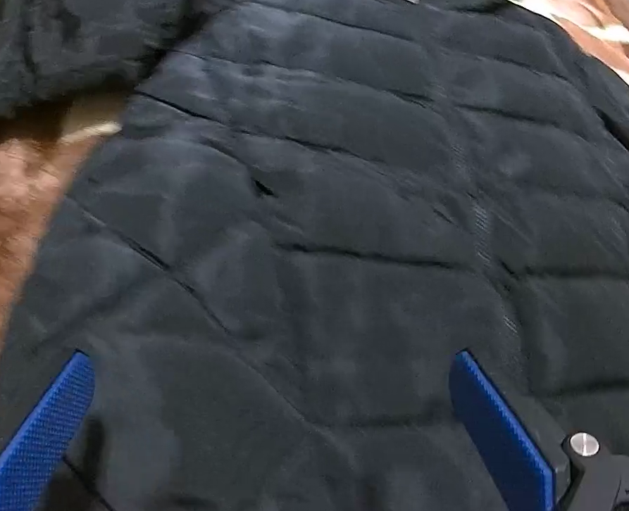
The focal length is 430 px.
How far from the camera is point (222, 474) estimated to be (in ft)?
0.478

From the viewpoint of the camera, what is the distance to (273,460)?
161 mm

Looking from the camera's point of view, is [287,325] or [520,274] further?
[520,274]

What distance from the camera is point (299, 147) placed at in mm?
253

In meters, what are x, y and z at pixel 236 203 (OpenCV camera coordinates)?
(-0.039, -0.026, 0.215)

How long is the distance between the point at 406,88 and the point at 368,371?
0.740 ft

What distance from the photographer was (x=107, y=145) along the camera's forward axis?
0.685ft

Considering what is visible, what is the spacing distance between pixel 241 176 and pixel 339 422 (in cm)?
13.4

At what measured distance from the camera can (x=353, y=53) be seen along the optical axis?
0.317 m

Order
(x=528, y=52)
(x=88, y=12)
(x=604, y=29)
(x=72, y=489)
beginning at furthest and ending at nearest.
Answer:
(x=604, y=29) → (x=528, y=52) → (x=88, y=12) → (x=72, y=489)

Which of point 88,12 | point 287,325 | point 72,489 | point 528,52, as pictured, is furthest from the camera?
point 528,52

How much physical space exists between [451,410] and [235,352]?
0.107 meters

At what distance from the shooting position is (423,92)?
32.3 cm

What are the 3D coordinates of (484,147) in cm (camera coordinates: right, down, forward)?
(13.0, -7.9, 30.3)

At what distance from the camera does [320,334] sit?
199 mm

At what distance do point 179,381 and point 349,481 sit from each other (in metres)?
0.083

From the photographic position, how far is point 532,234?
261mm

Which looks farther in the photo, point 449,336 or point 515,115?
point 515,115

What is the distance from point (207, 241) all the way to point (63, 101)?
178 millimetres

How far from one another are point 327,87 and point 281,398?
21.1 cm

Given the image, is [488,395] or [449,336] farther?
[449,336]

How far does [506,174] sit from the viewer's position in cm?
29.0

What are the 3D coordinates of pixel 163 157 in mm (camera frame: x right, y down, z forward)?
(-78, -51, 212)
